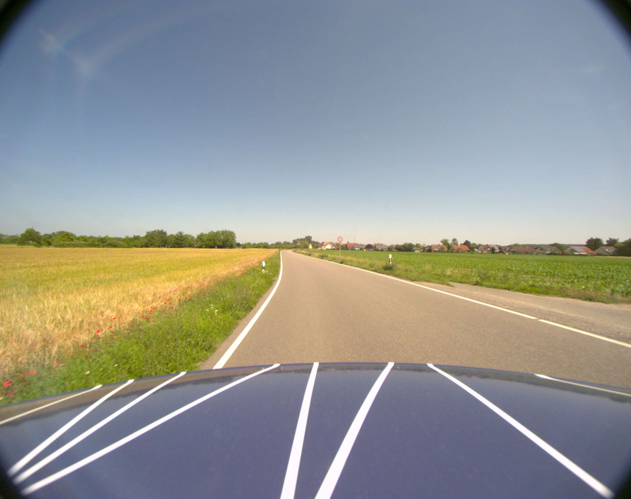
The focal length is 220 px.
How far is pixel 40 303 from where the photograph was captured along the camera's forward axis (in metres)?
7.02

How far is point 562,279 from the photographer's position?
17.0 meters

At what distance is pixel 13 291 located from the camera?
859 cm

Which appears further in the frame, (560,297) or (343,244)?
(343,244)

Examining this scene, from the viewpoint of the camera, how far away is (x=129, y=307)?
626 cm

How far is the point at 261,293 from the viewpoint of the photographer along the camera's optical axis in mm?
8349

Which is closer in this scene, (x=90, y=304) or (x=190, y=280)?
(x=90, y=304)

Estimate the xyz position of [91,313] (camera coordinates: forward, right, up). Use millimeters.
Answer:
(6294, -6400, -1748)

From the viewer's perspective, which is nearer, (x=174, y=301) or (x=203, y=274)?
(x=174, y=301)

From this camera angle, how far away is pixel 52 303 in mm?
6850

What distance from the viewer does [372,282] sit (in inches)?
412

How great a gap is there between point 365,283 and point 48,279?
16.4m

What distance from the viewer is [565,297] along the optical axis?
26.5 ft

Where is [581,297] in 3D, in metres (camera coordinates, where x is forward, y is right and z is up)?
(7.84, 9.37, -1.59)

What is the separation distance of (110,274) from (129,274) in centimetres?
93

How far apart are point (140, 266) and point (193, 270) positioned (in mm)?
6832

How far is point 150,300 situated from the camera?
21.7 ft

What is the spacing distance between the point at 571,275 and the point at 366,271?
19144 millimetres

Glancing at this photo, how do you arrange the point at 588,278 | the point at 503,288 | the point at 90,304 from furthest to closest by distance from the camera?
the point at 588,278 > the point at 503,288 > the point at 90,304

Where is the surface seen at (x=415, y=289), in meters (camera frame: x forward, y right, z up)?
(8.57, 3.83, -1.43)

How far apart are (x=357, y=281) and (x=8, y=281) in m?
16.8

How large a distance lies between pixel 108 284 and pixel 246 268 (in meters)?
7.32

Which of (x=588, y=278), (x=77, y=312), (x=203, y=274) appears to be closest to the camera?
(x=77, y=312)
